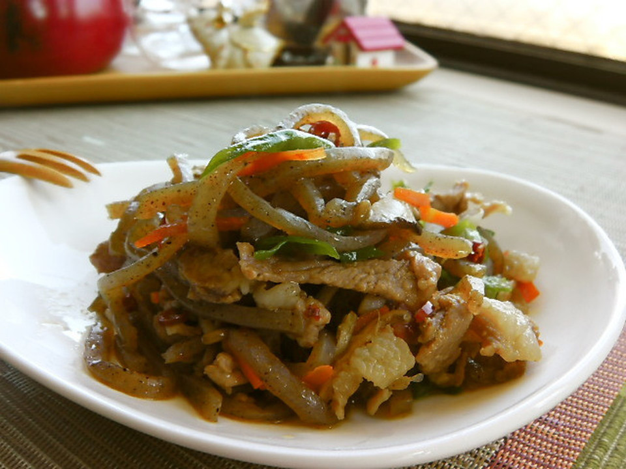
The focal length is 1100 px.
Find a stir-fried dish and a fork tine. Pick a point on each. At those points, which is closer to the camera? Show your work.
Stir-fried dish: at (306, 283), depth ≈ 33.8 cm
Fork tine: at (50, 163), depth ≈ 41.7 cm
Compare the depths: 33.8 < 41.7
Closer to the camera: stir-fried dish
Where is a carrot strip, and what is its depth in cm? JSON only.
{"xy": [276, 159], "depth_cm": 32.6}
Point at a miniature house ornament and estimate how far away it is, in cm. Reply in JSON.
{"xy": [364, 42], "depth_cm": 69.7}
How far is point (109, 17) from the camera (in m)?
0.653
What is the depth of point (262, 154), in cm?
32.3
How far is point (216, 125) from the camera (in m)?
0.620
